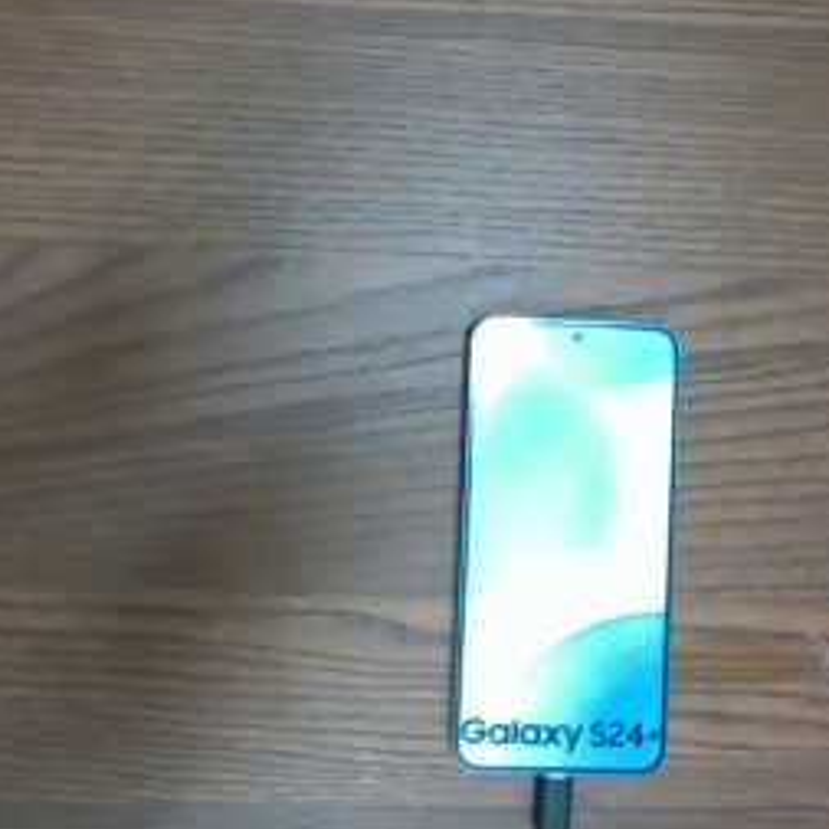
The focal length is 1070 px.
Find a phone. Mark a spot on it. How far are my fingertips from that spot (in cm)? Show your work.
Where the fingertips would meet: at (346, 671), depth ≈ 9.5 cm
Phone: at (568, 545), depth ≈ 37.2 cm
Ahead = object depth - fingertip depth = 37.2 - 9.5 = 27.7 cm
Right of the fingertips ≈ 7.5 cm
Down from the fingertips ≈ 5.4 cm
Total distance = sqrt(ahead^2 + right^2 + down^2) = sqrt(27.7^2 + 7.5^2 + 5.4^2) = 29.2 cm
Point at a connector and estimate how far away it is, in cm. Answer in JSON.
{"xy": [552, 820], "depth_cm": 37.3}
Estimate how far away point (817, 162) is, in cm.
39.6
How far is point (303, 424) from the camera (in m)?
0.376
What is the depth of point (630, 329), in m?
0.377
